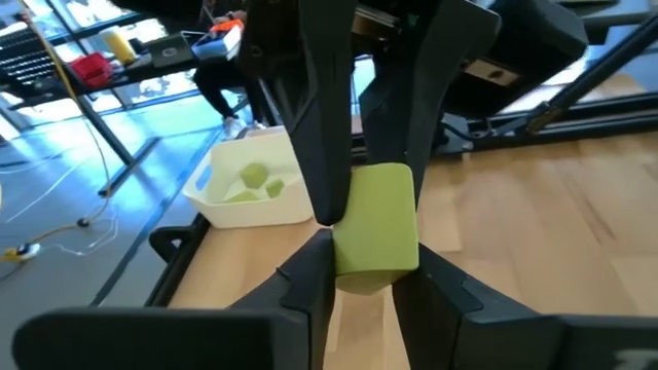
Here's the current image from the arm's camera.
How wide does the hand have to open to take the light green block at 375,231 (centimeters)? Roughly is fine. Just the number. 2
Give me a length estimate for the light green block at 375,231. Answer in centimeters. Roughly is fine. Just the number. 4
